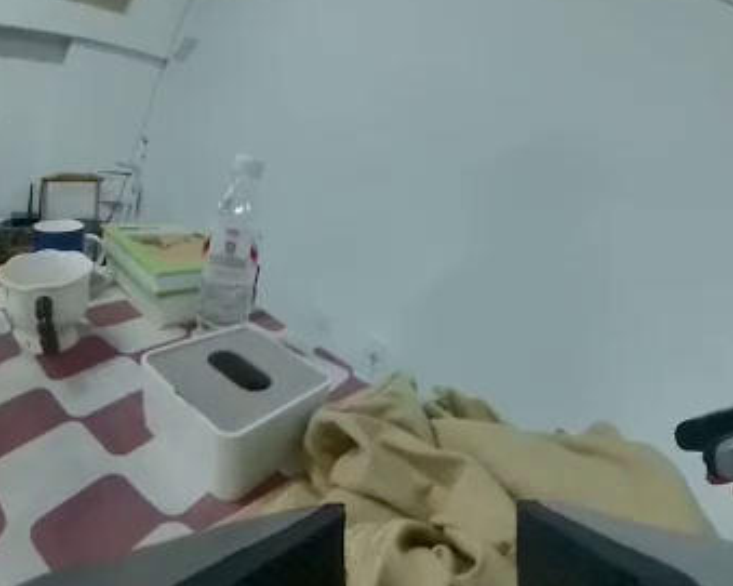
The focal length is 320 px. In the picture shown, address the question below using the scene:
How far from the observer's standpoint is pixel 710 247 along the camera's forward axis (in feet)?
2.26

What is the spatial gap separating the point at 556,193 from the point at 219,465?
44.08 inches

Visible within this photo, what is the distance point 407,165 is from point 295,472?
1161 mm

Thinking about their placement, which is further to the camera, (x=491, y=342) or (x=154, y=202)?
(x=154, y=202)

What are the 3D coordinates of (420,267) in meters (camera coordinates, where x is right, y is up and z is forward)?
(0.199, 0.100, 1.220)

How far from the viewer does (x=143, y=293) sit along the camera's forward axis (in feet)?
1.35

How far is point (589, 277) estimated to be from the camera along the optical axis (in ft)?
2.98

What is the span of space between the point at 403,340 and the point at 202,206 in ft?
4.67

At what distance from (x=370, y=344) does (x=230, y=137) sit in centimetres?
132.6

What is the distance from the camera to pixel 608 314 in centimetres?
88.0

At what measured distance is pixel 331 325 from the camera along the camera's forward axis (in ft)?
4.80

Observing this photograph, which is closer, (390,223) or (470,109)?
(470,109)

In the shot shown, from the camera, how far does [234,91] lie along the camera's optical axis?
1.66 metres

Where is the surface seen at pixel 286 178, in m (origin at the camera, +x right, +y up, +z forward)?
(-0.372, 0.527, 1.519)

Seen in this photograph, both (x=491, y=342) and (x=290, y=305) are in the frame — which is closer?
(x=491, y=342)

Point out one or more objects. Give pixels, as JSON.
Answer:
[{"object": "yellow cloth", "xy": [437, 442]}]

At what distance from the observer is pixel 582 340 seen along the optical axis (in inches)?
36.66

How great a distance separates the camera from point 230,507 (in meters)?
0.21
